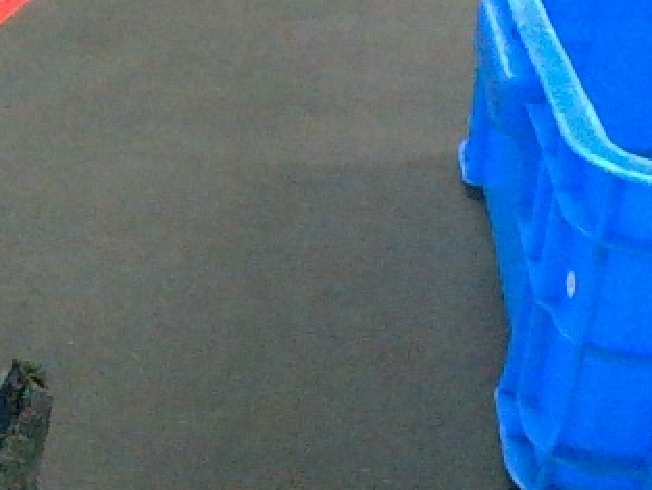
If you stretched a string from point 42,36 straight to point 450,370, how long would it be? 0.583 m
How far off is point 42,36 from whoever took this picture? 0.814 m
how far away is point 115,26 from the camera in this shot 0.838 m
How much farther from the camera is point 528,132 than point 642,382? 0.049 m
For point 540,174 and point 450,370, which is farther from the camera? point 450,370
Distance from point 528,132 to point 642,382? 0.112 m
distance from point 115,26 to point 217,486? 0.598 m
